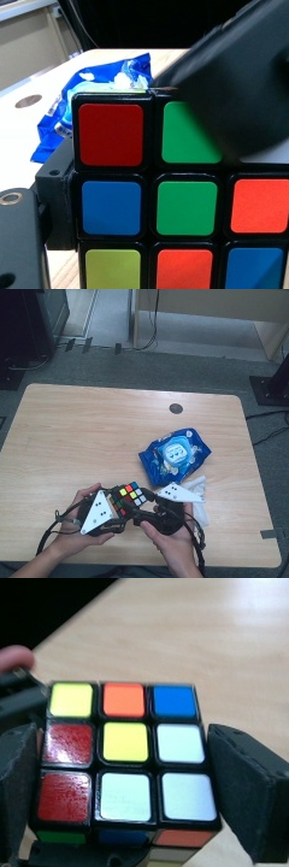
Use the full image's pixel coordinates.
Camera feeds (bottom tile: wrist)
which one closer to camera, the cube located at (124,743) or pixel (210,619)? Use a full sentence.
Of the two, the cube located at (124,743) and pixel (210,619), the one nearest the camera is the cube located at (124,743).
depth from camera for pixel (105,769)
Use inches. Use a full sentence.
Relative to the camera, pixel (105,769) sits at a depth of 4 in.
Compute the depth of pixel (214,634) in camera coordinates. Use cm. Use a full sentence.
Seen from the camera, pixel (214,634) lies at a depth of 37 cm.
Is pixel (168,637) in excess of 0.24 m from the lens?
Yes.
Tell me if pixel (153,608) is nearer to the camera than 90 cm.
Yes.
